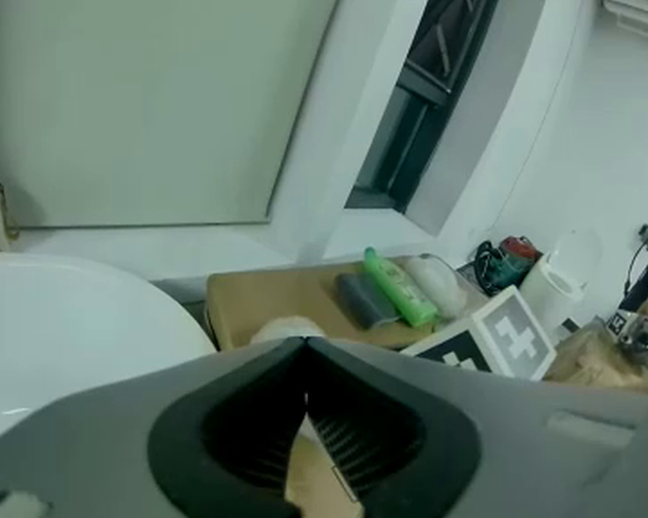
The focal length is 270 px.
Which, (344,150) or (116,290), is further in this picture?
(344,150)

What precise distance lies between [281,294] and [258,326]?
9.1 cm

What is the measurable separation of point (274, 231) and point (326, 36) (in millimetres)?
590

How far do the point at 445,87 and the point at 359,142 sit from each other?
2.715ft

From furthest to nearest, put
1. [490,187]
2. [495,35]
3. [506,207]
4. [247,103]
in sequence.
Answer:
[506,207] > [490,187] > [495,35] > [247,103]

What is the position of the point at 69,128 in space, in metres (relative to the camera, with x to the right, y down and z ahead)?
(-0.523, -0.244, 0.379)

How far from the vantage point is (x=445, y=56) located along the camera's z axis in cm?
103.6

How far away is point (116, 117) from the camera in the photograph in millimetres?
426

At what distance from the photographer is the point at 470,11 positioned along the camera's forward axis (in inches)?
34.27

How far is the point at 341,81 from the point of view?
0.555 m

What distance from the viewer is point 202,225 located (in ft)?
2.464

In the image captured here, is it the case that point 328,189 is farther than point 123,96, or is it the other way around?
point 328,189

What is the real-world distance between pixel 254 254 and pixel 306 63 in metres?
0.541

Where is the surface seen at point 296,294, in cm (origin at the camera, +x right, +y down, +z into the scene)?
(-5.3, 6.8, 52.3)

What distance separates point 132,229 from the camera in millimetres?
620

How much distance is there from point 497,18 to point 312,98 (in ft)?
3.570

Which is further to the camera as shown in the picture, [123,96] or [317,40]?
[317,40]

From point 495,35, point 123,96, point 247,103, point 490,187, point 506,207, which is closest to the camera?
point 123,96

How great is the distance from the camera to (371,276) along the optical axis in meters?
0.637

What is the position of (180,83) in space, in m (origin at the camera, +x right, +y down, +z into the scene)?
(-0.308, -0.366, 0.456)

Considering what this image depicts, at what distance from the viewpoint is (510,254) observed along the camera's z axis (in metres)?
2.051

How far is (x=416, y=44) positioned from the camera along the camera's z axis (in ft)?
3.549

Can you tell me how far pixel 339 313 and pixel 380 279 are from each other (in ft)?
0.480
